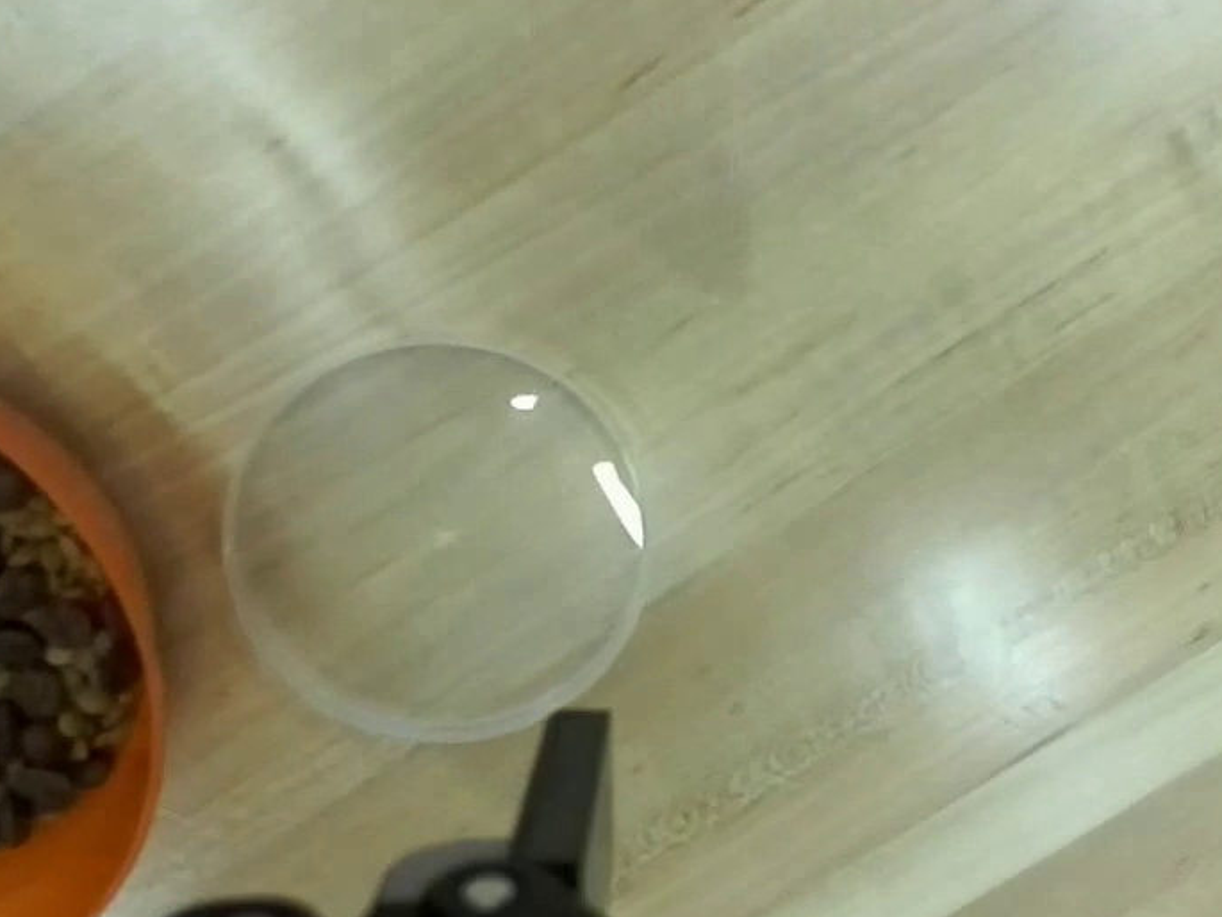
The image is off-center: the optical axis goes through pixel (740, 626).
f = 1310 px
<question>Give me the signed offset of the lid from the camera along each of the axes x right, y down, z forward, in inches.</question>
<answer>[-2.2, -0.7, 9.7]</answer>
